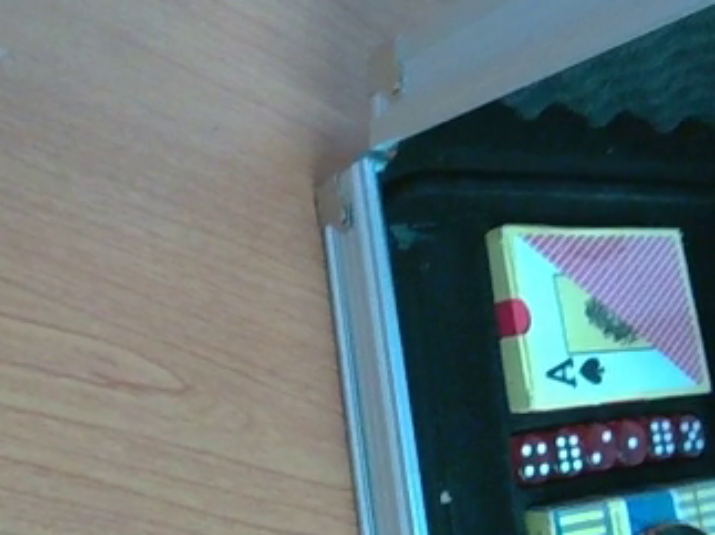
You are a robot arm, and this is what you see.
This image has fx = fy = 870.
<question>For this image, is point (140, 177) less than 54 centimetres away from the camera?</question>
<answer>Yep.</answer>
<question>How far is point (158, 337) from where the picture was taken?</question>
<answer>26.6 centimetres.</answer>
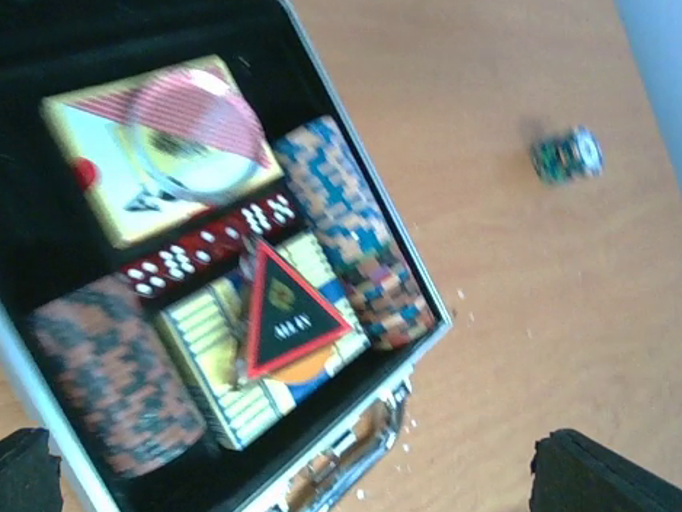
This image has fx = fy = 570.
<question>For this image, is point (579, 191) less than 40 centimetres away from the camera?</question>
<answer>Nope.</answer>
<question>How far is point (521, 253) from where the picture was taken?</question>
<answer>44.7 centimetres.</answer>
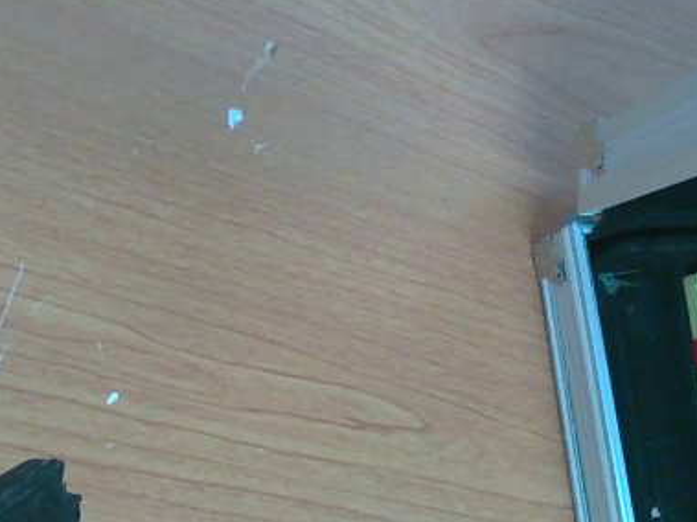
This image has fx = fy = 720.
<question>For this image, is point (30, 329) less than 20 centimetres away from the camera?</question>
<answer>Nope.</answer>
<question>How far is point (39, 102) from where the picture was taken?</question>
<answer>25.2 centimetres.</answer>
